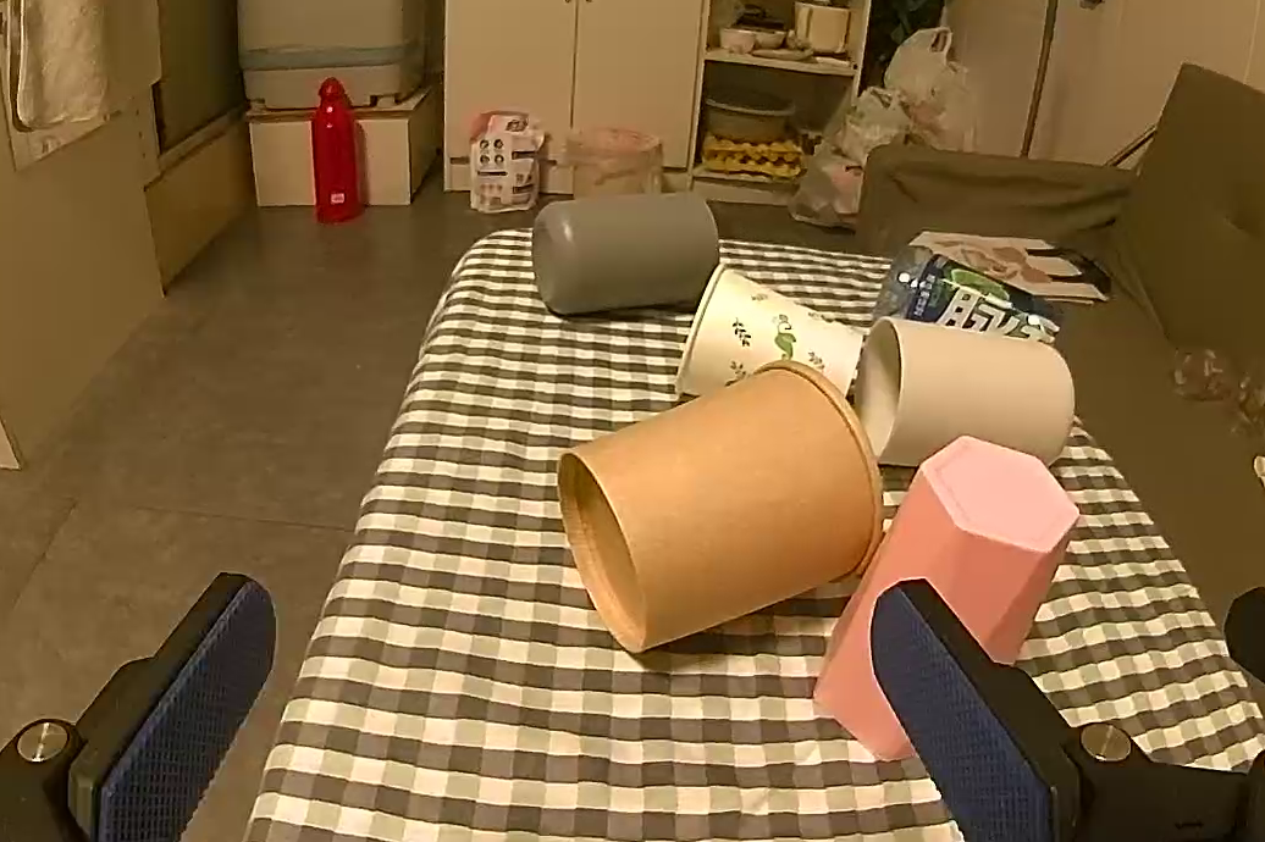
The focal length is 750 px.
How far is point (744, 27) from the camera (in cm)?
203.3
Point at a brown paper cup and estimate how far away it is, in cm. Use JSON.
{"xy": [744, 498], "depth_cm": 22.0}
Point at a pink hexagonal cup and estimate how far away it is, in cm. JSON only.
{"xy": [981, 526], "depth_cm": 17.5}
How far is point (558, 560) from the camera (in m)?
0.288
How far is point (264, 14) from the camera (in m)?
1.716
